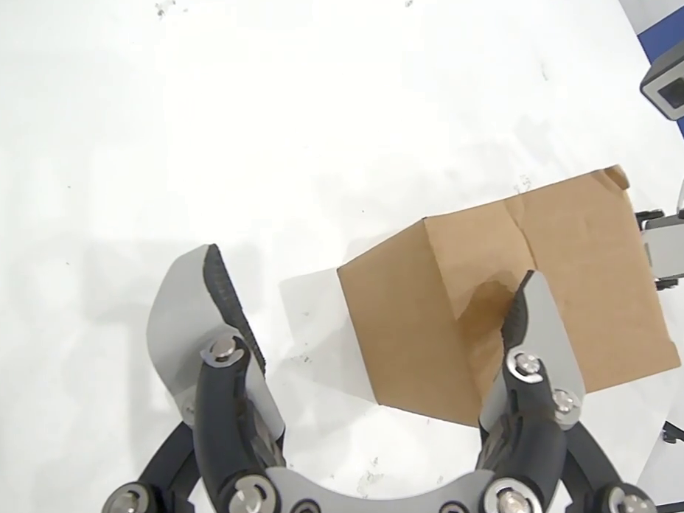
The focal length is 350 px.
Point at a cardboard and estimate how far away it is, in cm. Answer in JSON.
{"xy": [430, 296], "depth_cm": 12.6}
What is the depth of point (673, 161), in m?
0.466
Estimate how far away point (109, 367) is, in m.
0.137
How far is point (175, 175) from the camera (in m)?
0.161
